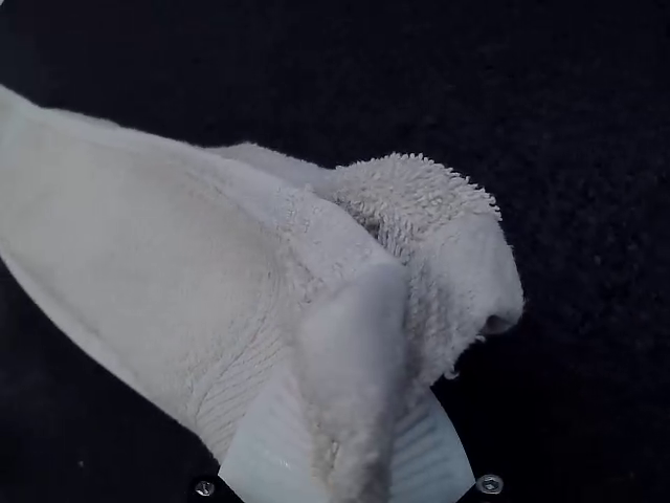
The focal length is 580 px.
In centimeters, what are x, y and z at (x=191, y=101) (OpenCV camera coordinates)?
(-7.4, -7.8, 26.4)

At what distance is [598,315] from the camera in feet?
0.52

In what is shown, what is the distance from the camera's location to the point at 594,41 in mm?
187

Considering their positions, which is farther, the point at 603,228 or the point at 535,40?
the point at 535,40

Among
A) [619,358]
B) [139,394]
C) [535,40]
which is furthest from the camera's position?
[139,394]

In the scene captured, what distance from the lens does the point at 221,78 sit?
26.0cm

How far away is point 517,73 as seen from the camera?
19.6 centimetres

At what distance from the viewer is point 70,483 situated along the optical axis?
22.4 centimetres

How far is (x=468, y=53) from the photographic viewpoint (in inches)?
8.18

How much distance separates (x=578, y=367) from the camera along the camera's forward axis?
0.16 m

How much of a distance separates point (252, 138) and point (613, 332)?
162 mm

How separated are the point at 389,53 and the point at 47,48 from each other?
1.001 feet

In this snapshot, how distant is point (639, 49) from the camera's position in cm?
17.8

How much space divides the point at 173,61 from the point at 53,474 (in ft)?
0.73

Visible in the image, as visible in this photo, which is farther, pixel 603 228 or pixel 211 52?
pixel 211 52

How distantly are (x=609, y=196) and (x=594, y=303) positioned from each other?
0.04 metres

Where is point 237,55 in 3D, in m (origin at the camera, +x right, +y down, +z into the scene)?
(-0.051, -0.101, 0.261)

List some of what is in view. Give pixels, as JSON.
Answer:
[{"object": "towel", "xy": [135, 231]}]
